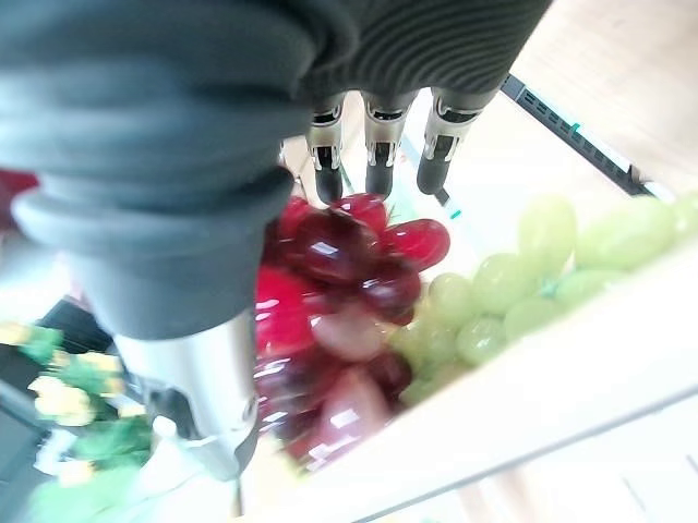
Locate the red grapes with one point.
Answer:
(337, 283)

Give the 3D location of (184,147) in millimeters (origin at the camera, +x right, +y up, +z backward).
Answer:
(-19, 17, -45)

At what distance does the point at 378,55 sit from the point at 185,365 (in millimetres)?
71

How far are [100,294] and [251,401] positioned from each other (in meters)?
0.04

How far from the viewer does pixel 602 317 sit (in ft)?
0.31

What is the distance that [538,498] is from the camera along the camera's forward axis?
0.538 ft

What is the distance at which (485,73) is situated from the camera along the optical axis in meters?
0.08

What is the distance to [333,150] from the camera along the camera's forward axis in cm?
15.0

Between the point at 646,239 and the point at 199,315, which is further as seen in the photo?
the point at 646,239

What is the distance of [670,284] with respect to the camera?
0.09 m

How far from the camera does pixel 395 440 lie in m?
0.12

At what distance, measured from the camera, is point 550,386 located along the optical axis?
0.10 metres

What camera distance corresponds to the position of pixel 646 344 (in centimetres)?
8.5

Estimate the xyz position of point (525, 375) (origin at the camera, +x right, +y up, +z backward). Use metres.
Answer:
(0.058, -0.029, -0.104)

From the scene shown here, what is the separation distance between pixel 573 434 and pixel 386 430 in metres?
0.06

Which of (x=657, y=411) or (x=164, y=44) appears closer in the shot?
(x=164, y=44)

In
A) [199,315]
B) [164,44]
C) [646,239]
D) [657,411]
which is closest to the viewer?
[164,44]

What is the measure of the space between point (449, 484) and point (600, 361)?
59 mm
